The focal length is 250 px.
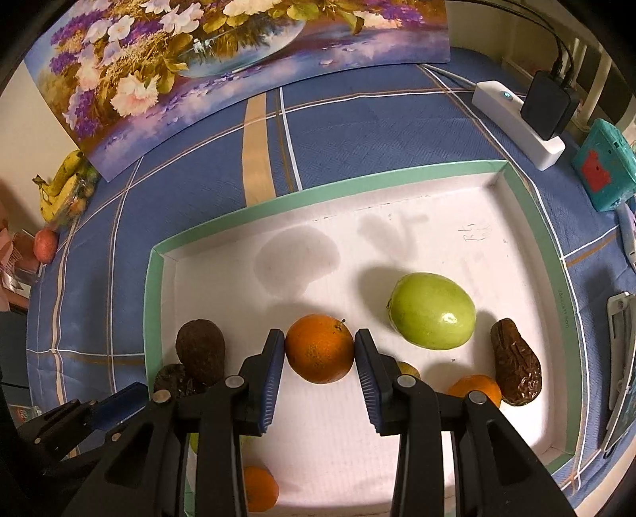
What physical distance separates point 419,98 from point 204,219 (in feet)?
0.822

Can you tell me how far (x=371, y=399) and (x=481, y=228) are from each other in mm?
142

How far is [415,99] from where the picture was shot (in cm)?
19.5

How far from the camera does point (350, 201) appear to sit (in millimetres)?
160

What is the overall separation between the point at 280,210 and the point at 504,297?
164mm

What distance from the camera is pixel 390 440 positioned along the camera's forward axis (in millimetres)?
118

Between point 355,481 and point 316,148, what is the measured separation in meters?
0.251

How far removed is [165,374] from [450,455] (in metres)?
0.195

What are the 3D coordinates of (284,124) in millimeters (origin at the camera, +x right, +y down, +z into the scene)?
(-32, -147, 208)

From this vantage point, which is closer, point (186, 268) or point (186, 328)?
point (186, 328)

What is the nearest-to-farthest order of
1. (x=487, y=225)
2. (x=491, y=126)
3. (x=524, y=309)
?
1. (x=524, y=309)
2. (x=487, y=225)
3. (x=491, y=126)

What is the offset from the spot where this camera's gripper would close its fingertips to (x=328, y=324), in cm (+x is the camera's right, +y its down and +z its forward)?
(0.5, -1.1, -0.9)

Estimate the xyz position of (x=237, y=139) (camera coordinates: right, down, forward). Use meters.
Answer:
(-0.083, -0.139, 0.217)

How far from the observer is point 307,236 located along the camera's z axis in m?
0.169

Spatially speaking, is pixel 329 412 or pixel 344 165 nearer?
pixel 329 412

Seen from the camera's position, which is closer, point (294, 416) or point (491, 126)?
point (294, 416)

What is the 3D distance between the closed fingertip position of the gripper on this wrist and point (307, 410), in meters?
0.049

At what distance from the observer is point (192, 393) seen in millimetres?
129

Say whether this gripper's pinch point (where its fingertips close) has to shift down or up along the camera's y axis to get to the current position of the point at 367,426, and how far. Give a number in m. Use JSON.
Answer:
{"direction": "down", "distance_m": 0.056}

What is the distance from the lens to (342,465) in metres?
0.118

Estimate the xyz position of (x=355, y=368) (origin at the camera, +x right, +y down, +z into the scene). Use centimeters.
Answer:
(2.3, 5.7, 13.7)

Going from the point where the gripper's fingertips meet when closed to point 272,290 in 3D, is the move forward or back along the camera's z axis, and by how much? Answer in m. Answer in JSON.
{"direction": "forward", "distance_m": 0.034}

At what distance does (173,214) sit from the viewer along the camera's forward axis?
206 millimetres

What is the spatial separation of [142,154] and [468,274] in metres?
0.437

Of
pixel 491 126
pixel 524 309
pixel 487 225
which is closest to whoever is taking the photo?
pixel 524 309

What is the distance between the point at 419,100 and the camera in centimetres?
19.4

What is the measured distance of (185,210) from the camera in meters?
0.202
